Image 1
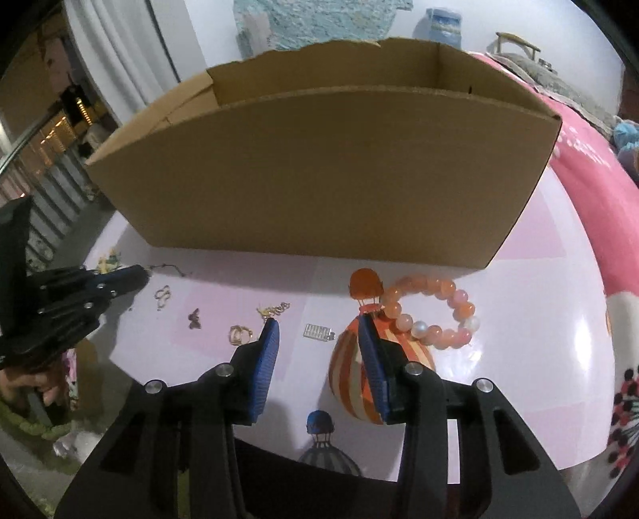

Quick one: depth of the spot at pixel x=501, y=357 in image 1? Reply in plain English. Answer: That's 10.5 centimeters.
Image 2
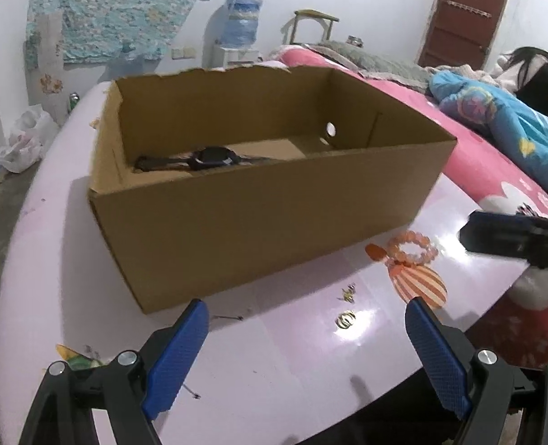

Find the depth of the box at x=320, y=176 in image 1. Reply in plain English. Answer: Roughly 10.5 centimeters from the viewpoint.
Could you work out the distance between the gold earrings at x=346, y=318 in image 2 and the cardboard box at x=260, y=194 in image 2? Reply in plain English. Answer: I get 12.0 centimeters.
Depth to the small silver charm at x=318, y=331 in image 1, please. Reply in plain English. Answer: Roughly 14.0 centimeters.
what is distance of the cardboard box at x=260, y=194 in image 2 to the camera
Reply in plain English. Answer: Approximately 15.2 centimeters.
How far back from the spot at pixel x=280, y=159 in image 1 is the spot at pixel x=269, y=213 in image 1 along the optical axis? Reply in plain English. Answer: That's about 3.5 centimeters.
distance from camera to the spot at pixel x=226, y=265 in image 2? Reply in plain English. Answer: Around 18.5 centimeters.
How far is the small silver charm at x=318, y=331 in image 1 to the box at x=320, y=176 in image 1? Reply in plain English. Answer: The distance is about 8.6 centimeters.
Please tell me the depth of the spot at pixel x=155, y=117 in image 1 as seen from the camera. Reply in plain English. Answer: About 17.8 centimeters from the camera.
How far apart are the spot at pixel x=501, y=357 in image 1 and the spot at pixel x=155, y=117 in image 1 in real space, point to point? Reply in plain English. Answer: About 34.9 centimeters, straight-line.
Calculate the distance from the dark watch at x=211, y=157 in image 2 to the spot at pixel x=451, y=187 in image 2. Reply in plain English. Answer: That's roughly 32.8 centimeters.
